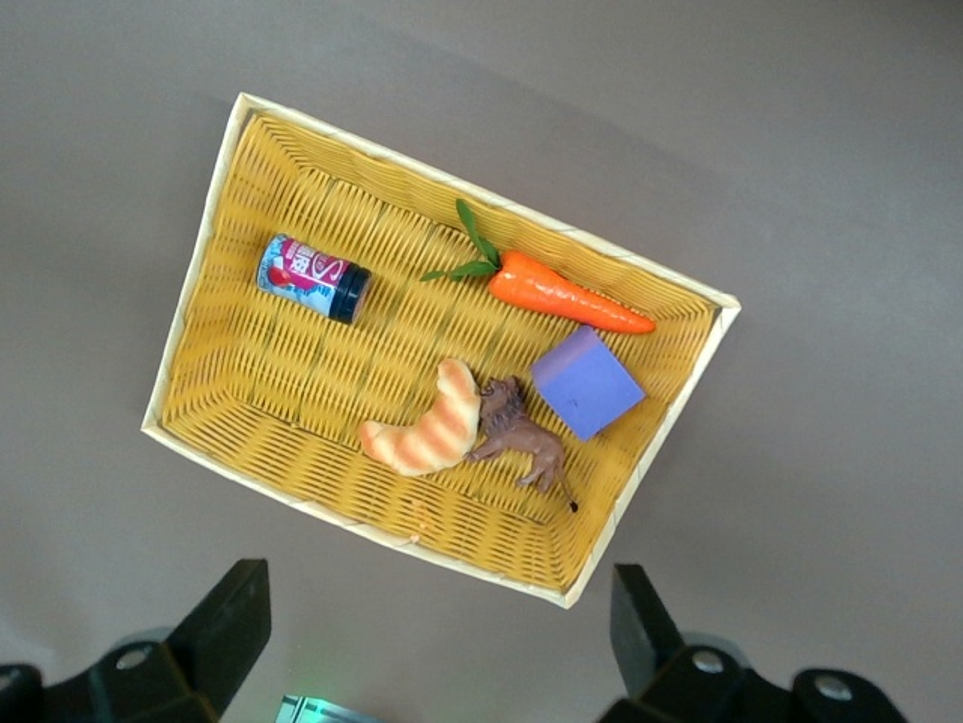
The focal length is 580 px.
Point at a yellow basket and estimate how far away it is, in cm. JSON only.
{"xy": [265, 387], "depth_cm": 51.6}
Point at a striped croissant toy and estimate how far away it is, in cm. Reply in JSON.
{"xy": [432, 445], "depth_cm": 48.8}
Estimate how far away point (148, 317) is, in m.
0.504
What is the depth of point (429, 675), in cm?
59.1
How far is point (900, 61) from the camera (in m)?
0.441
